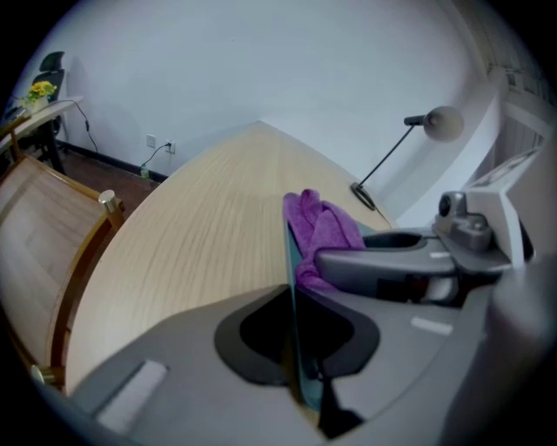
Of the two, the surface at (375, 192) and the surface at (354, 194), the farther is the surface at (375, 192).
The distance of the surface at (205, 234) from the surface at (197, 230) is about 8 mm.
Of the surface at (197, 230) and the surface at (359, 170), the lower depth value goes to the surface at (197, 230).
Checking the surface at (352, 201) against the surface at (205, 234), the one with less depth is the surface at (205, 234).
